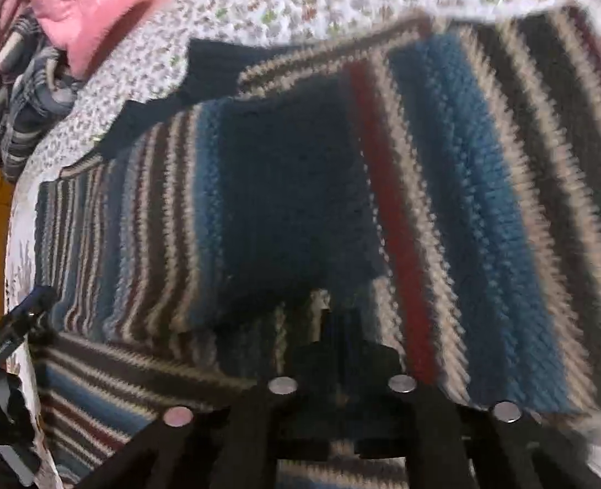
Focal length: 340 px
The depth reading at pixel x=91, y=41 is 32.4 cm.
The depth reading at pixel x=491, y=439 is 5.9 cm.
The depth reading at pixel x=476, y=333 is 10.9 cm.
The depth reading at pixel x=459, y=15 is 14.5 cm.
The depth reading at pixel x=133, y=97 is 28.6 cm.
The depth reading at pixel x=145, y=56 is 29.1 cm.
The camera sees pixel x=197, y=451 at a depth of 6.5 cm.
